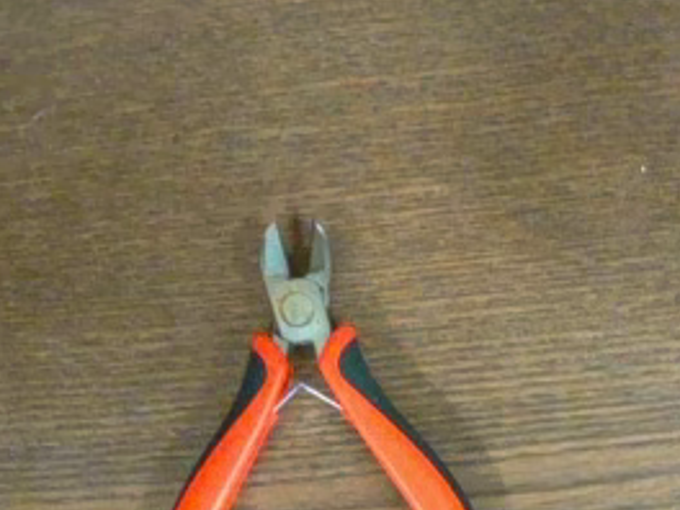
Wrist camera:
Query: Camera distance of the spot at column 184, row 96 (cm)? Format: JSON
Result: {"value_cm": 22.0}
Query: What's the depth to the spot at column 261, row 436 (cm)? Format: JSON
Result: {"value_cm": 18.6}
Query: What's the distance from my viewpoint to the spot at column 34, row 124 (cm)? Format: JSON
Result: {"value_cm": 22.4}
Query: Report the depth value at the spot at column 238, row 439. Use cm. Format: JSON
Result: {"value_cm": 18.5}
